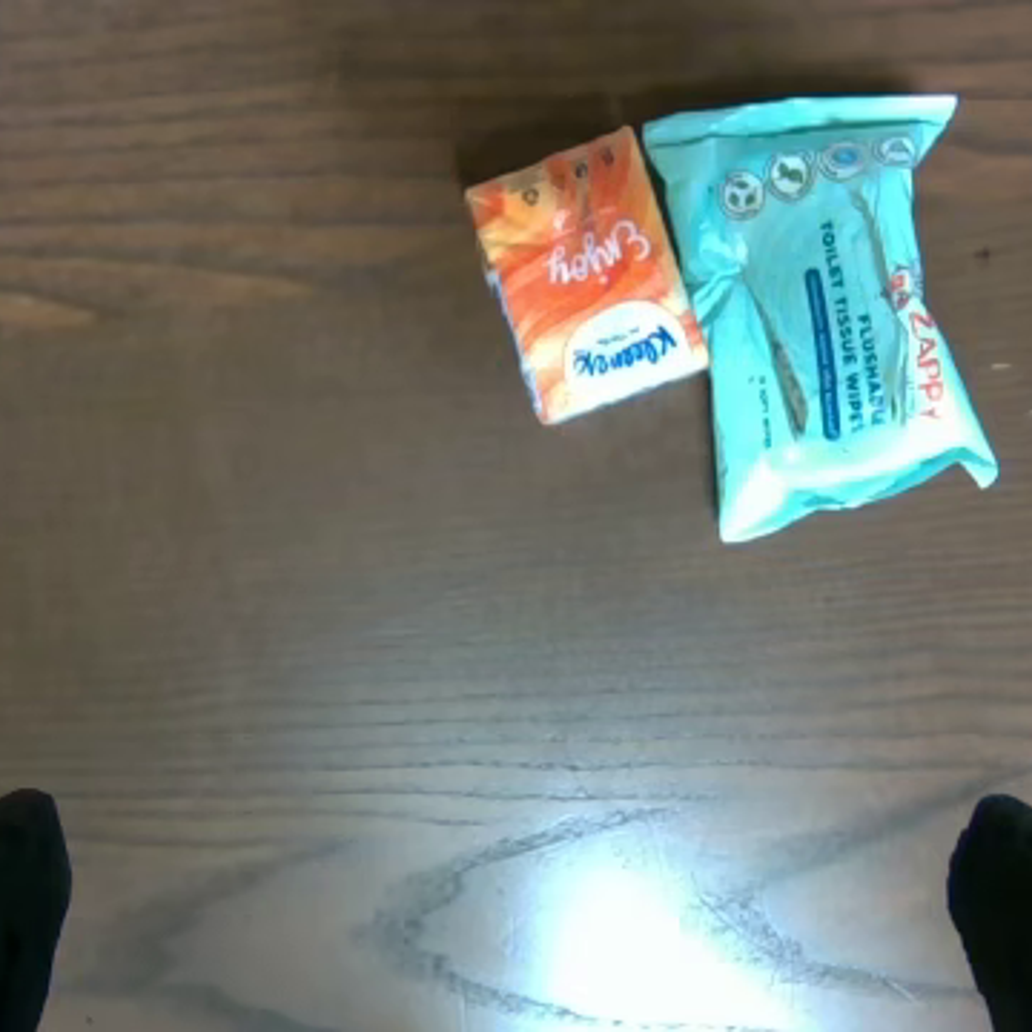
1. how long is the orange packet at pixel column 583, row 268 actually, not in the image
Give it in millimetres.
It comes to about 73 millimetres.
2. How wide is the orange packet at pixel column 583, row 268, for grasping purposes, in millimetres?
roughly 50 millimetres
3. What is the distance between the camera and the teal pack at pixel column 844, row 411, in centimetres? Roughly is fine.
Its depth is about 26 centimetres.
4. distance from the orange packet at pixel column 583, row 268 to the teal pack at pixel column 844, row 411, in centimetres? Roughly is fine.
Around 8 centimetres, point to point.
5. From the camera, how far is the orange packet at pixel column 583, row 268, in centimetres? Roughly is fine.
27 centimetres or so.
